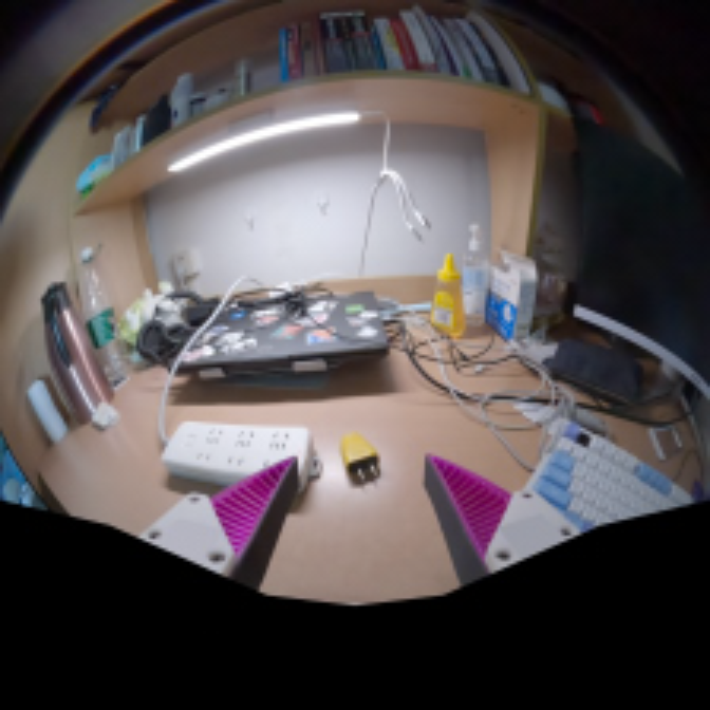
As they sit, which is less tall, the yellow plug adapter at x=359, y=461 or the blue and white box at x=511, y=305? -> the yellow plug adapter
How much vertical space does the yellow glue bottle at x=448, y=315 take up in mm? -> about 134 mm
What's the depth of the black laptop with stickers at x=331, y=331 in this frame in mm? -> about 415 mm
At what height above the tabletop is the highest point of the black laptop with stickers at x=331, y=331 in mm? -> about 62 mm
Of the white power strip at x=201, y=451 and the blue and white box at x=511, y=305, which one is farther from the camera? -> the blue and white box
